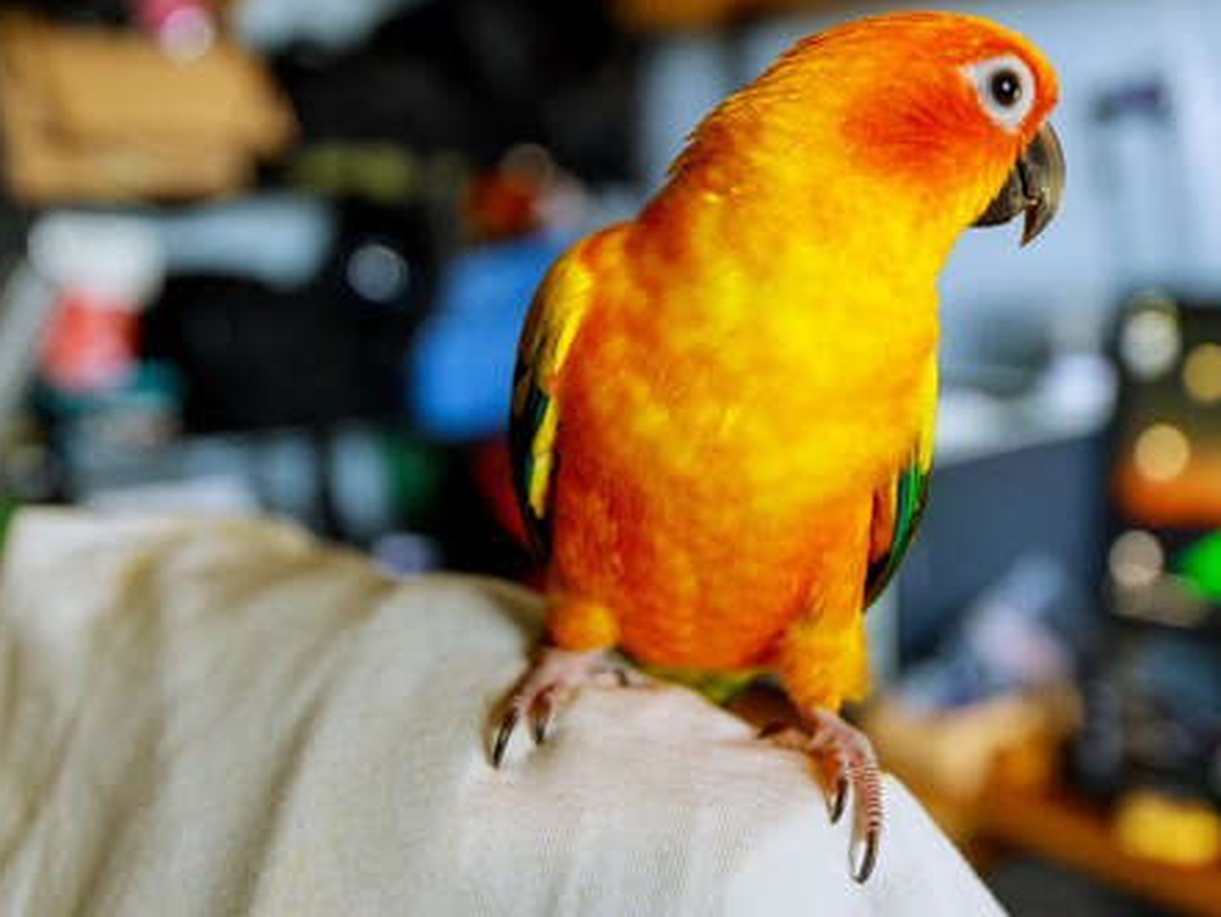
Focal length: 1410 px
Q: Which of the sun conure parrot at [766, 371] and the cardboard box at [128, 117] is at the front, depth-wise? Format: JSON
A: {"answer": "sun conure parrot"}
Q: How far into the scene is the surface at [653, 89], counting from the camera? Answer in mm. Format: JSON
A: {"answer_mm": 1459}
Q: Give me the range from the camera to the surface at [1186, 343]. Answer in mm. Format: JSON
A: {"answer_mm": 777}
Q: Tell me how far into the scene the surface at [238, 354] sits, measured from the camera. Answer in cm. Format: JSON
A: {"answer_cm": 124.3}
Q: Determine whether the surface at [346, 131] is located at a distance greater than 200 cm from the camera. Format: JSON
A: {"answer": false}
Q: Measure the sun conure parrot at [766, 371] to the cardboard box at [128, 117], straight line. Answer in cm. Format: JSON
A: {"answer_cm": 91.1}
